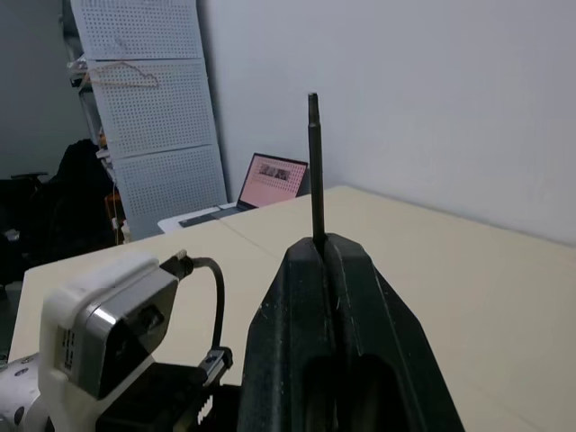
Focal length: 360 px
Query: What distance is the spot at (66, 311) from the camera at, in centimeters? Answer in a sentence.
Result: It's about 12.3 cm away.
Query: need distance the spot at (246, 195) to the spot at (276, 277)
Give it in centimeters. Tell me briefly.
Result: 118.6 cm
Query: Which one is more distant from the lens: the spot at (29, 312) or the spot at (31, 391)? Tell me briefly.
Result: the spot at (29, 312)
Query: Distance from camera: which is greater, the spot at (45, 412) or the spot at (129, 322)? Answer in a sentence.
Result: The spot at (45, 412) sits farther back.
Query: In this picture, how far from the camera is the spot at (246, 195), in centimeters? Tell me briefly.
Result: Roughly 125.3 cm.
